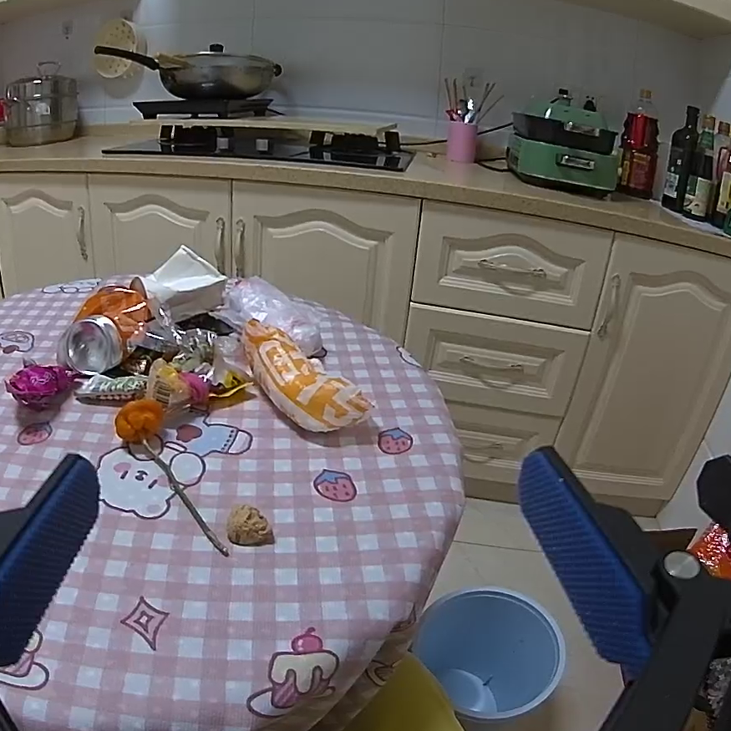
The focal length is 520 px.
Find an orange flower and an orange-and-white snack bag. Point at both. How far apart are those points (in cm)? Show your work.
Orange flower: pixel (138, 418), depth: about 34.3 cm
Orange-and-white snack bag: pixel (307, 389), depth: about 37.1 cm
Gap in the image plane: about 12.1 cm
Depth gap = 37.1 - 34.3 = 2.8 cm
Total distance = sqrt(gap in the image plane^2 + depth gap^2) = sqrt(12.1^2 + 2.8^2) = 12.4 cm
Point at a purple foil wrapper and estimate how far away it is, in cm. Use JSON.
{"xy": [42, 383], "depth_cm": 36.8}
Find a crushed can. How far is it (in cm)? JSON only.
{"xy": [92, 343], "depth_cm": 42.6}
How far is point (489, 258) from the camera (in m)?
0.994
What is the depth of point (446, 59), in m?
1.350
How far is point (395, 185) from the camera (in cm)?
98.8
